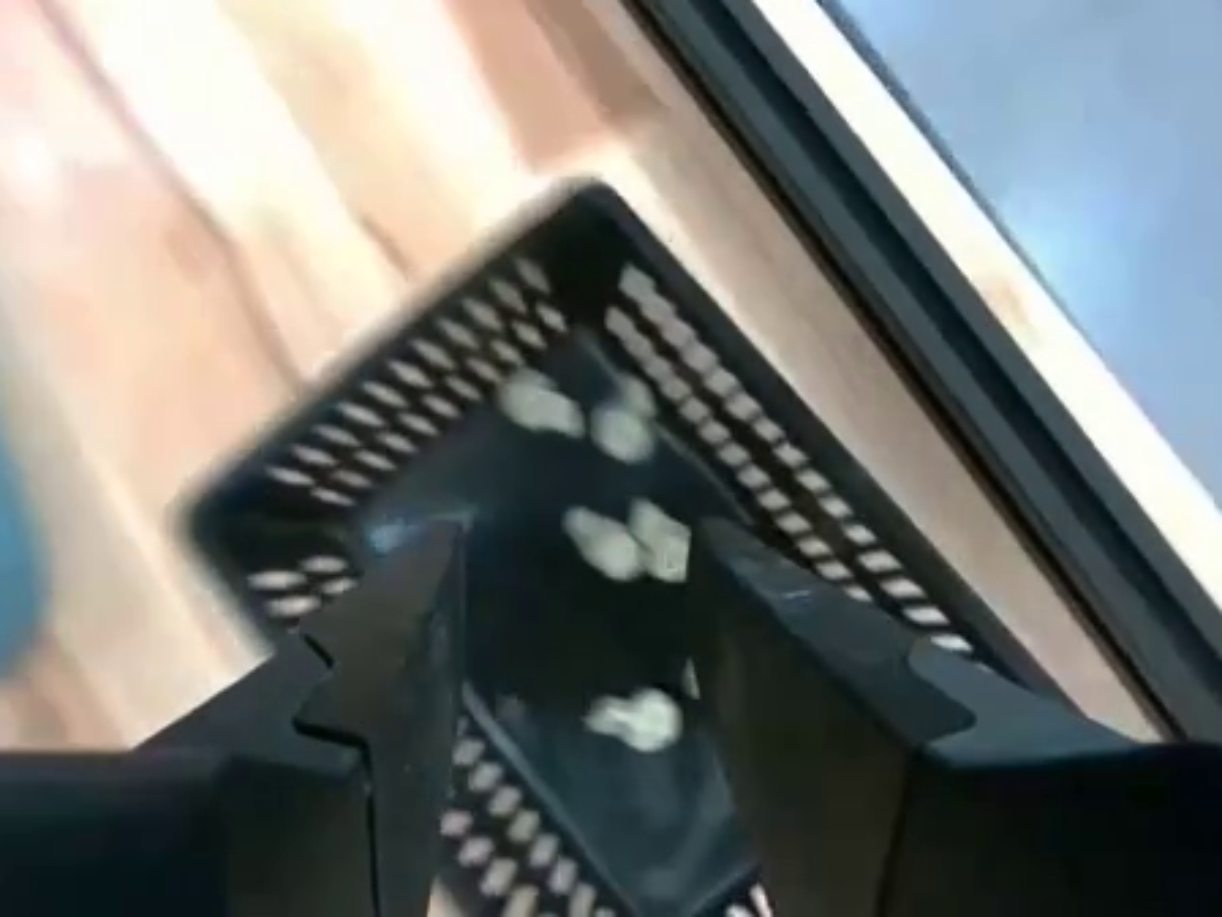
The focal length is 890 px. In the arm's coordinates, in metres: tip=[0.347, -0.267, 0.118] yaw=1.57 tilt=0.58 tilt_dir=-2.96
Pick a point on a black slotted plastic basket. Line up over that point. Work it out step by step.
Black slotted plastic basket: at (586, 825)
Spot straight below the gripper: (609, 591)
Gap right in the picture ≈ -0.007 m
Gap up in the picture ≈ -0.054 m
Picture right, in the arm's axes = (cos(yaw), sin(yaw)) = (cos(1.57), sin(1.57)) = (0.001, 1.000)
Picture up, in the arm's axes = (-sin(yaw), cos(yaw)) = (-1.000, 0.001)
Move = gap right · picture right + gap up · picture up = -0.007 · (0.001, 1.000) + (-0.054) · (-1.000, 0.001) = (0.054, -0.007) m
Goal = tip + move = (0.347, -0.267) + (0.054, -0.007) = (0.401, -0.274) m
Length of the move = √(0.054² + (-0.007)²) = 0.054 m
Lined up to begin with (within 0.02 m)? 0.054 ≥ 0.02, so no
